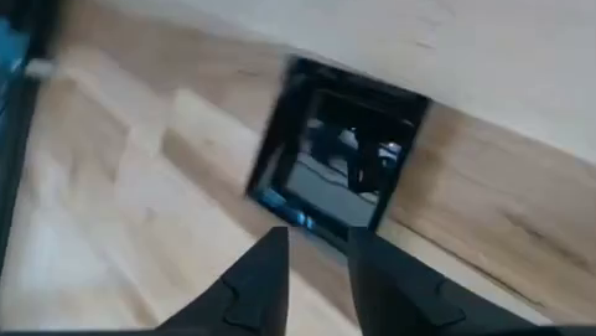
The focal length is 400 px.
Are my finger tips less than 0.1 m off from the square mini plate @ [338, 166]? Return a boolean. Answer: True
